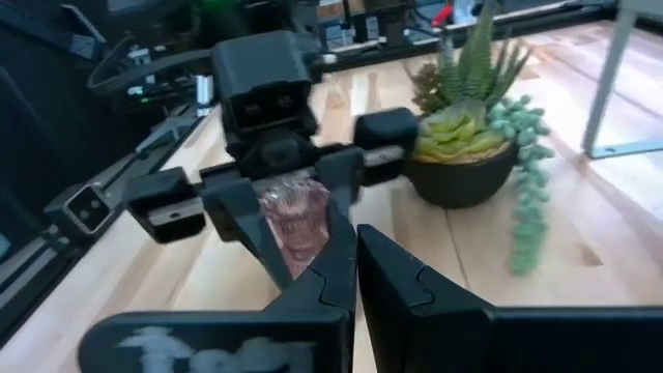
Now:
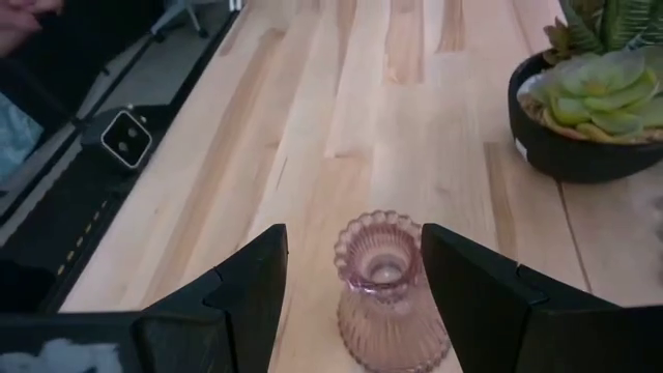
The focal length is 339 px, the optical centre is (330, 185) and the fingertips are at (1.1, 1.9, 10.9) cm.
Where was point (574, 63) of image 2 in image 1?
[430, 117]
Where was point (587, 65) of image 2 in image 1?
[435, 116]
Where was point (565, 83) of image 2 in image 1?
[422, 129]
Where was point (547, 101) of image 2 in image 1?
[414, 142]
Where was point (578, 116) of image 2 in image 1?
[428, 148]
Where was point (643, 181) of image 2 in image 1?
[504, 200]
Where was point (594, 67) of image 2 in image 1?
[438, 116]
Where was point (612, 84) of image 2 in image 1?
[449, 125]
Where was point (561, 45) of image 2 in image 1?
[427, 110]
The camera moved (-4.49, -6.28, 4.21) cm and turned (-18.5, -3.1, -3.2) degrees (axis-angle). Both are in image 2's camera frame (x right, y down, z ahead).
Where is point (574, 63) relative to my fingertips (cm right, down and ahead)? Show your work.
Same point in image 1: (430, 117)
Lens distortion: small
Corrected for the turn = (430, 117) rotated by (18.5, 3.1, 3.2) degrees = (472, -5)
Shift in x = 472 - 574 = -102 px
Pixels from centre = 472 - 330 = 142 px
Depth = (focal length * move right - pixels from centre * move ahead) / shift = (339 * (-4.49) - 142 * 4.21) / (-102) = (-1522.11 - 597.82) / (-102) = -2119.93 / (-102) = 20.8 cm
Right of the camera: about 15.2 cm
Down from the camera: about -7.6 cm
From the fingertips = (right, down, depth) - fingertips = (15.2, -7.6, 20.8) - (1.1, 1.9, 10.9) = (14.1, -9.5, 9.9) cm
Would closing now pinch that exact spot? no
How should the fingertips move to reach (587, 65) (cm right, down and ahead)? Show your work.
Same point in image 1: (435, 116)
Lens distortion: small
Corrected for the turn = (435, 116) rotated by (18.5, 3.1, 3.2) degrees = (478, -6)
Shift in x = 478 - 587 = -109 px
Pixels from centre = 478 - 330 = 148 px
Depth = (focal length * move right - pixels from centre * move ahead) / shift = (339 * (-4.49) - 148 * 4.21) / (-109) = (-1522.11 - 623.08) / (-109) = -2145.19 / (-109) = 19.7 cm
Right of the camera: about 15.2 cm
Down from the camera: about -7.0 cm
From the fingertips = (right, down, depth) - fingertips = (15.2, -7.0, 19.7) - (1.1, 1.9, 10.9) = (14.1, -8.9, 8.8) cm
Would closing now pinch that exact spot? no
